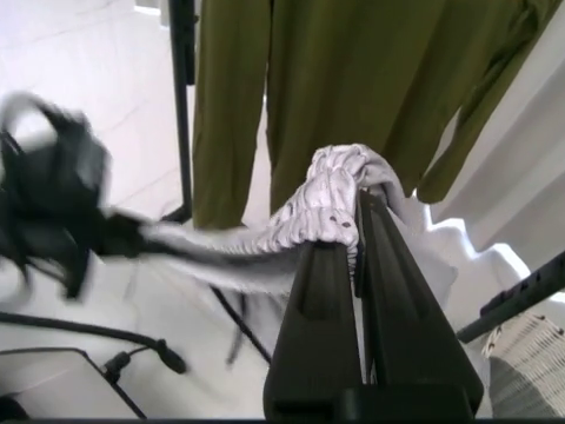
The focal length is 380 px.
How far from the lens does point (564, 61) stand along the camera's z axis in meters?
0.833

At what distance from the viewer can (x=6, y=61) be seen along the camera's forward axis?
140.5cm

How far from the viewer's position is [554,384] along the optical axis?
649 mm

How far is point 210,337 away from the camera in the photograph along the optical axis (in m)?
0.950

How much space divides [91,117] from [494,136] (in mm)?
1279

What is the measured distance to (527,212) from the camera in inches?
42.27

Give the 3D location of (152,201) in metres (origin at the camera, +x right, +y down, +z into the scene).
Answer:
(-0.381, -0.030, 1.157)

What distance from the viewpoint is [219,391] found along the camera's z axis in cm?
88.0

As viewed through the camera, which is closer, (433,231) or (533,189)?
(533,189)

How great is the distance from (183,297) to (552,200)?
1064mm

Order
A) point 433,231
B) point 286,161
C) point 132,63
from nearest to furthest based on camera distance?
point 286,161
point 433,231
point 132,63

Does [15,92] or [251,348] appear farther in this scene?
[15,92]

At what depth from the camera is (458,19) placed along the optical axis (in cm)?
42.7

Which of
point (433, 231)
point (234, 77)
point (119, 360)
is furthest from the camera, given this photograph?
point (433, 231)

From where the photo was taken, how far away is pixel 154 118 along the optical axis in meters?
1.362

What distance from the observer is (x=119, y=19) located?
166.6 centimetres

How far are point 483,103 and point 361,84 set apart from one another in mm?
201

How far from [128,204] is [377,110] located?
867 millimetres

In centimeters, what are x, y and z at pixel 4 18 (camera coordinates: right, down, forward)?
(-106.4, -74.4, 153.3)

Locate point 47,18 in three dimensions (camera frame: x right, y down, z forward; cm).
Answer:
(-93.6, -77.5, 158.4)

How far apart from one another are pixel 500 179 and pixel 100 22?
165.5cm

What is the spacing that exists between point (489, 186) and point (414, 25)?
0.871m

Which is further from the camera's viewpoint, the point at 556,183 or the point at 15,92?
the point at 15,92
